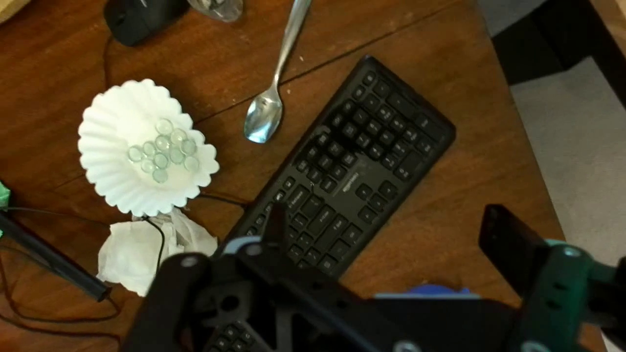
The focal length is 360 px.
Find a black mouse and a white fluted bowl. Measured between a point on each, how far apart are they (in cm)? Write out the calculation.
Black mouse: pixel (135, 17), depth ≈ 40.1 cm
White fluted bowl: pixel (124, 111), depth ≈ 41.6 cm
Difference in the image plane ≈ 10.4 cm
Depth difference = 41.6 - 40.1 = 1.5 cm
Distance = sqrt(difference in the image plane^2 + depth difference^2) = sqrt(10.4^2 + 1.5^2) = 10.5 cm
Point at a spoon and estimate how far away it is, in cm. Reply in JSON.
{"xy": [264, 116], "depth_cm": 40.9}
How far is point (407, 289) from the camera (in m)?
0.440
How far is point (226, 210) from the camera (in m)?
0.447
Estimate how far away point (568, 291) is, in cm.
9.0
